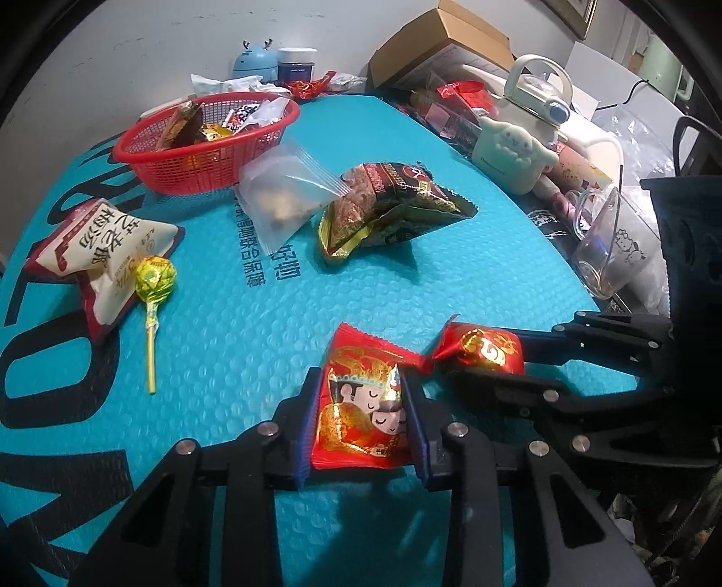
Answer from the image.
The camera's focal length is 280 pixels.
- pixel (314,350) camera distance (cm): 14.1
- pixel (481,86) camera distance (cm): 34.9
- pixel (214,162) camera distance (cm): 15.8
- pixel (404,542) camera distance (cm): 9.2
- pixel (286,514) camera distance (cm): 9.3
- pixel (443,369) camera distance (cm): 12.7
